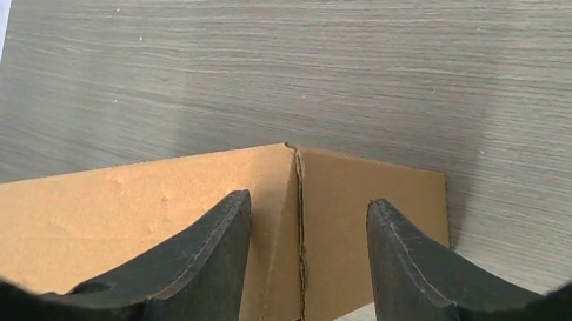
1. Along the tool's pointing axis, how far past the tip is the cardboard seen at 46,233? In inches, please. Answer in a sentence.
Ignoring sideways offset, the cardboard seen at 46,233 is ahead of the fingertips along the tool axis by 0.8 in.
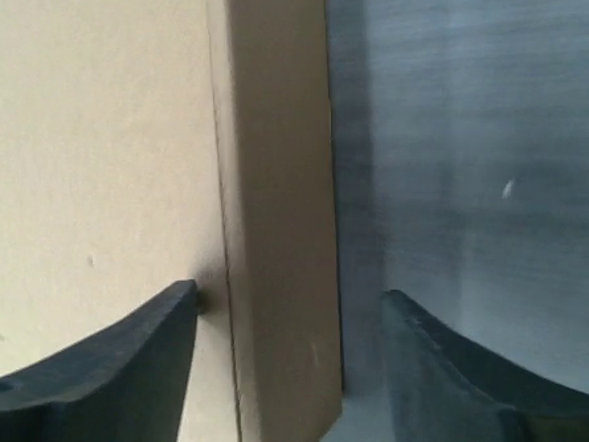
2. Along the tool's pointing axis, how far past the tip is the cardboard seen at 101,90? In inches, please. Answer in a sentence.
Ignoring sideways offset, the cardboard seen at 101,90 is ahead of the fingertips along the tool axis by 1.9 in.
